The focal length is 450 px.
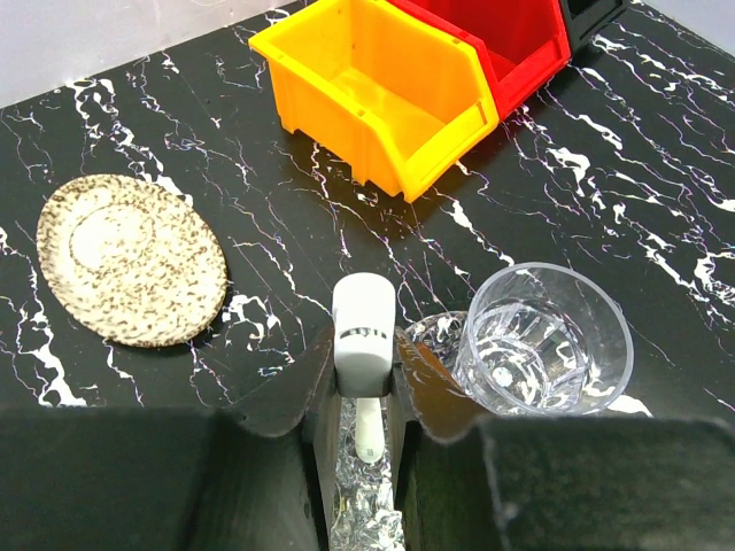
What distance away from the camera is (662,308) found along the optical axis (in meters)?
0.34

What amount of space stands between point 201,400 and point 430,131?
0.989ft

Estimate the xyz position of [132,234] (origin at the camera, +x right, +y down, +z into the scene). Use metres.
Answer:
(-0.188, -0.036, 0.354)

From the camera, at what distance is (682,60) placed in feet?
1.56

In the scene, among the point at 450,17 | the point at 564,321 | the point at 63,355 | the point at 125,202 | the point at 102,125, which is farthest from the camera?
the point at 450,17

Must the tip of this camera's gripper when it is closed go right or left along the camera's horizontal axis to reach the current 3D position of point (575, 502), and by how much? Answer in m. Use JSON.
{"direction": "right", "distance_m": 0.016}

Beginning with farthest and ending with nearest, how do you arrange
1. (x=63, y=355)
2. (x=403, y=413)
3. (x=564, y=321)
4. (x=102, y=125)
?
(x=102, y=125), (x=63, y=355), (x=564, y=321), (x=403, y=413)

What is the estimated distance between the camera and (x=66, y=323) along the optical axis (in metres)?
0.32

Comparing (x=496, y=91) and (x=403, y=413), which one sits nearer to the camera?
(x=403, y=413)

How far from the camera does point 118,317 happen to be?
0.32 metres

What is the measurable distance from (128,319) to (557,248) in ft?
1.09

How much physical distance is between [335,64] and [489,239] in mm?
234

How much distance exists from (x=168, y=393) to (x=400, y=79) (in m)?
0.34

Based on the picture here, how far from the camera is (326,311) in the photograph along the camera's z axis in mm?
331

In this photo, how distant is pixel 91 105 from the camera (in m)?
0.43

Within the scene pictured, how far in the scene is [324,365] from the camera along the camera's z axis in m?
0.10

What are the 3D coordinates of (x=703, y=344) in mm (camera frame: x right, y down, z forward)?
(243, 48, 322)

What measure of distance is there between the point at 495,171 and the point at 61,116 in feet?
1.35

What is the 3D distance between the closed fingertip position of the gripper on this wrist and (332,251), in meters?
0.21

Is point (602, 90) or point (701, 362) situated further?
point (602, 90)

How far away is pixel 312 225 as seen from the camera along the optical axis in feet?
1.21

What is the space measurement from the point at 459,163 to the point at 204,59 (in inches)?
11.47

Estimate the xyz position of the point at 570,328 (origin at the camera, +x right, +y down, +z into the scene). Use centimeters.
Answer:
(12.0, 2.9, 26.7)

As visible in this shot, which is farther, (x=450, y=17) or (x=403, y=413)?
(x=450, y=17)

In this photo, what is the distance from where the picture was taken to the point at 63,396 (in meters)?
0.30

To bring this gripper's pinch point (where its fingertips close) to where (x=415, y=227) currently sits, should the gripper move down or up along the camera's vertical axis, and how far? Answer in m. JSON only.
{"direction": "up", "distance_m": 0.062}

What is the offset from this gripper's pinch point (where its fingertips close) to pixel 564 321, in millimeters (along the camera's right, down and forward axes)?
(119, 6, 118)
